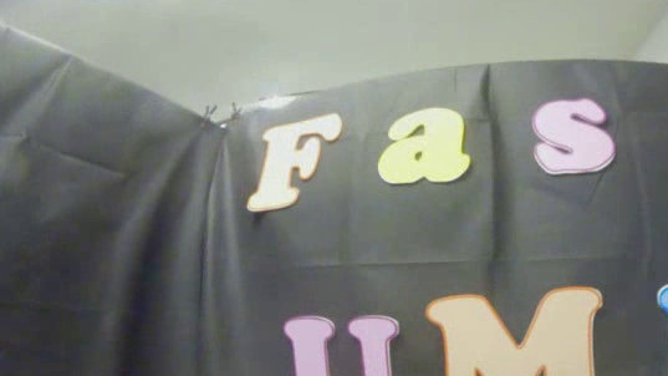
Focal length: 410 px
[request] Distance from the surface at (562, 193) to the surface at (533, 206) (centimetres)? Round it. Say it as you would aloud.
[reply] eight centimetres
[request] What's the distance from my viewpoint to the surface at (533, 204) (centimetres)? Round it. Say it as you would aloud.
[reply] seventy-eight centimetres
[request] How far is it from the surface at (138, 217) over to the surface at (533, 204) (centimetres)? Round it. Say it as you would aloud.
[reply] ninety-nine centimetres
[request] Find the distance between the surface at (533, 206) and the camera. Use centimetres. Round it. Say it as you would aloud.
[reply] seventy-eight centimetres
[request] Say whether the surface at (526, 298) is located less than 40 centimetres from the camera that shot this. Reply YES or NO.
[reply] NO
[request] camera to the surface at (562, 193) distance pls
Use centimetres. Round it. Say it as you would aloud.
[reply] seventy-six centimetres
